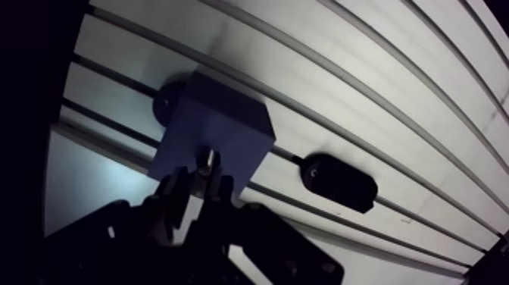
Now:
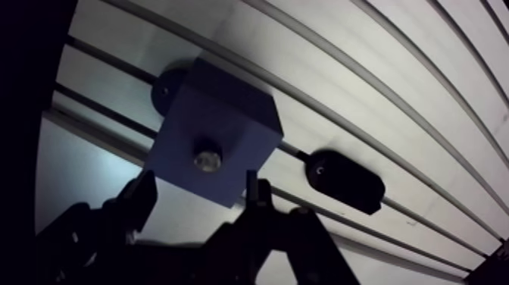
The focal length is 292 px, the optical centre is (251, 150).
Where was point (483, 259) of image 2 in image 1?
[482, 254]
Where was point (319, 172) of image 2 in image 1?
[313, 174]
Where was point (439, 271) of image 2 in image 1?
[438, 267]
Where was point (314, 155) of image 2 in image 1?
[308, 158]
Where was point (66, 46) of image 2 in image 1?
[72, 64]
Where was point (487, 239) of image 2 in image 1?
[484, 234]
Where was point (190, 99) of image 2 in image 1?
[189, 112]
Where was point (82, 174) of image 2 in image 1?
[90, 183]
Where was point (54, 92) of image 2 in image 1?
[62, 106]
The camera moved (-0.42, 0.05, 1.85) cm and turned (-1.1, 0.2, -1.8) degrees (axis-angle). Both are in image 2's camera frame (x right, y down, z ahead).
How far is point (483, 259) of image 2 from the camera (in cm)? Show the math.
In image 1: (482, 254)
Lens distortion: too large to triangulate
Estimated depth: about 44.4 cm
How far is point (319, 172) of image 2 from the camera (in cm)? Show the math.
In image 1: (313, 174)
Lens distortion: small
Without the rotation = (313, 174) rotated by (1.1, -0.2, 1.8) degrees = (311, 170)
Parallax in x = 311 - 319 = -8 px, too small to triangulate
Estimated depth: about 28.3 cm
